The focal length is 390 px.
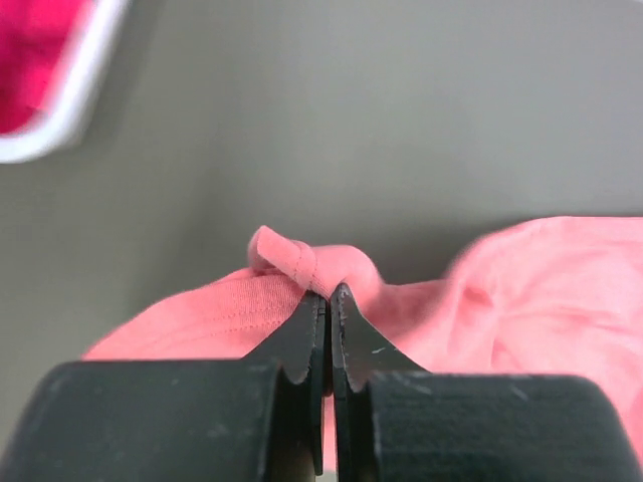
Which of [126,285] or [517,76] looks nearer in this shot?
[126,285]

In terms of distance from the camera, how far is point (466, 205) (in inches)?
15.18

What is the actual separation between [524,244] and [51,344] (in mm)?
426

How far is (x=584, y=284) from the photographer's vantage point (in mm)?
405

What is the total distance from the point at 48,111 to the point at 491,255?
36.5 cm

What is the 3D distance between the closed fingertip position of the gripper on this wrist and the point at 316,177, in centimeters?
21.7

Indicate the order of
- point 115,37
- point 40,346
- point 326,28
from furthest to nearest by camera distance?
point 326,28, point 115,37, point 40,346

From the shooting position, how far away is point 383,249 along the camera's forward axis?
14.24 inches

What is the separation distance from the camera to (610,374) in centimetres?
40.6

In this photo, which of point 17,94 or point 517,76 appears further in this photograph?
point 517,76

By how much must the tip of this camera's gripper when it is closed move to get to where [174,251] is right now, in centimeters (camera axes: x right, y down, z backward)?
(-12.5, -1.1, -17.0)

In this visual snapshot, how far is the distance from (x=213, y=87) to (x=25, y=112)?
0.155m

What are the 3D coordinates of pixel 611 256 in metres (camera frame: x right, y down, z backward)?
(0.305, 0.016, -0.416)

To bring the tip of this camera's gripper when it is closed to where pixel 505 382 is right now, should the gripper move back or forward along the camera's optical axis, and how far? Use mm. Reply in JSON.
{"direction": "back", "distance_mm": 117}

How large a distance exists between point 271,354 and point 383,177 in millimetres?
304

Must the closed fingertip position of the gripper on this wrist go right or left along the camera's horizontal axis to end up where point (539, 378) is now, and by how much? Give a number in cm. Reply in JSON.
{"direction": "right", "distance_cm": 1.7}

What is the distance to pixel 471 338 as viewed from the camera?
35.9cm

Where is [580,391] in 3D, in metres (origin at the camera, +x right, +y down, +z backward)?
(0.021, 0.012, -0.032)

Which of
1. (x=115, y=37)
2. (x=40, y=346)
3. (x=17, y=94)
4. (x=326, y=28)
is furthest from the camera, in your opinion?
(x=326, y=28)

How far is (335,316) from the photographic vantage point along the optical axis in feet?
0.354

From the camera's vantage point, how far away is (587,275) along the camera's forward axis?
407 mm

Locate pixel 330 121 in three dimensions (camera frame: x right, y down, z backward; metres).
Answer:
(0.003, -0.110, -0.359)

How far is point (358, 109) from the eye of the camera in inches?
14.43

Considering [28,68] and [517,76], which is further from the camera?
[517,76]

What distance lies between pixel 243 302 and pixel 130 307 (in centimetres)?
19.2

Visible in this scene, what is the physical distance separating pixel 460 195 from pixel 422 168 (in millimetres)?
47

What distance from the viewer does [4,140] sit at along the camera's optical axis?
8.07 inches
